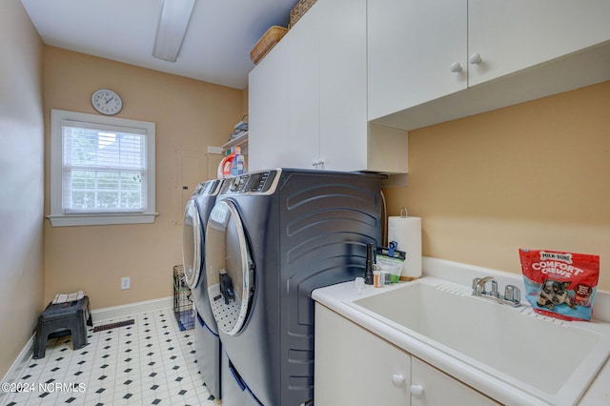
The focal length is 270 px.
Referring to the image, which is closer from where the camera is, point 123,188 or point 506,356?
point 506,356

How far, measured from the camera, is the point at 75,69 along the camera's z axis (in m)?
2.70

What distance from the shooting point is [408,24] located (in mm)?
1086

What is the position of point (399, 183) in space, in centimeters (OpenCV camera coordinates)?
(56, -12, 158)

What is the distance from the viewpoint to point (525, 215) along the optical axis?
1.10 metres

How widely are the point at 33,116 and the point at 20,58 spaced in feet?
1.53

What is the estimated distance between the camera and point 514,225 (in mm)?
1128

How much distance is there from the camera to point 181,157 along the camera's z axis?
3.25 metres

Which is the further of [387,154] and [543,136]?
[387,154]

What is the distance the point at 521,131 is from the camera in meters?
1.10

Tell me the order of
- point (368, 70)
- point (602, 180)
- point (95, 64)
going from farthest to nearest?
point (95, 64), point (368, 70), point (602, 180)

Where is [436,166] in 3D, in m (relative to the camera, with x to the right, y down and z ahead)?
(0.69, -0.19, 1.41)

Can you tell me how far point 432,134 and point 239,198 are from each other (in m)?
1.06

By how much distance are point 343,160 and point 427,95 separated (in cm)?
50

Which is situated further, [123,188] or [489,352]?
[123,188]

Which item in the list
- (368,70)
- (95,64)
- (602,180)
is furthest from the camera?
(95,64)

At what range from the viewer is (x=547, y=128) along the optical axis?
1038 mm

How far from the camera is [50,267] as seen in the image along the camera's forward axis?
2602 millimetres

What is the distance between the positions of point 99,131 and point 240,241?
8.79ft

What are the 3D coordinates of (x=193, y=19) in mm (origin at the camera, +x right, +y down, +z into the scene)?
(-919, -1506, 2184)

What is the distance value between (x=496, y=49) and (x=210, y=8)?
2063mm

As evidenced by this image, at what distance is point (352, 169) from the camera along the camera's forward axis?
1.36 metres

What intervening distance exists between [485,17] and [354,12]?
0.68 metres
